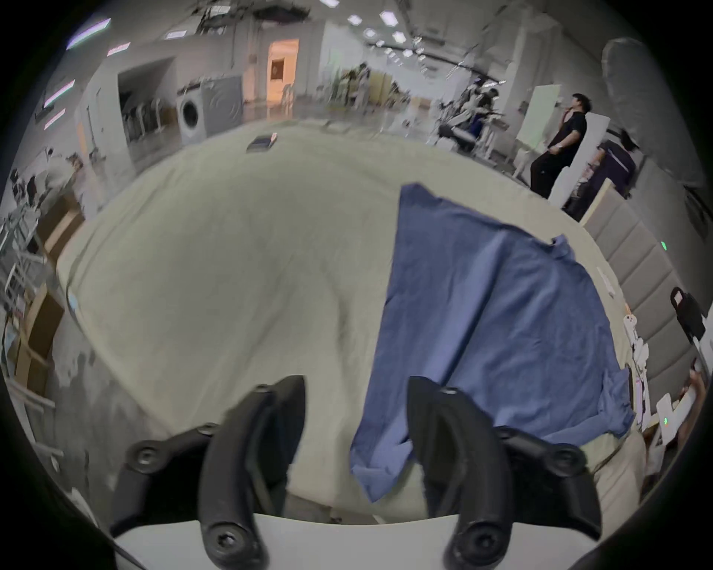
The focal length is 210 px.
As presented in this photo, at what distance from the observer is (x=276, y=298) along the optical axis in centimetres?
21.1

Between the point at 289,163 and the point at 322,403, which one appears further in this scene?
the point at 289,163

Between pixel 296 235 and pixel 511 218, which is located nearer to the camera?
pixel 296 235

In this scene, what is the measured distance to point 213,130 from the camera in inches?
57.59

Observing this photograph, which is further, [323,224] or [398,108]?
[398,108]

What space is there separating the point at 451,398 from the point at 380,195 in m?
0.372

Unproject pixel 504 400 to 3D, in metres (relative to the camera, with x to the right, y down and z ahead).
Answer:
(0.163, 0.127, 0.173)

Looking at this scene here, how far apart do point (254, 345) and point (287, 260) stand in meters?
0.110

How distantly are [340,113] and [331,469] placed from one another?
5.156 m

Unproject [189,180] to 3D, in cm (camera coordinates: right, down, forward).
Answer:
(-39.4, -24.9, 35.6)

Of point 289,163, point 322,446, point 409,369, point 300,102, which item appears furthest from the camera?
point 300,102

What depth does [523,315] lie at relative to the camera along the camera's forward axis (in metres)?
0.249

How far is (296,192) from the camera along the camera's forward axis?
0.344 meters

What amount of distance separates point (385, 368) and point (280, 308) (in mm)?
118

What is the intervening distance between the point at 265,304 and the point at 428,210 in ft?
1.060

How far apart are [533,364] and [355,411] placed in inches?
9.21

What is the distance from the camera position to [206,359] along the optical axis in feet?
0.518

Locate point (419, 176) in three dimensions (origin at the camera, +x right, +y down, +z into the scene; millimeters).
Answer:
(159, -278, 477)

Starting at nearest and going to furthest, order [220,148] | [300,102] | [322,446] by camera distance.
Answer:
[322,446], [220,148], [300,102]

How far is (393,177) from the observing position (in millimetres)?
445

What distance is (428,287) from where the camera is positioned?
0.250 meters

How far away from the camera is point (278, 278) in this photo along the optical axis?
0.743ft

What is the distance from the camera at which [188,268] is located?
0.214m
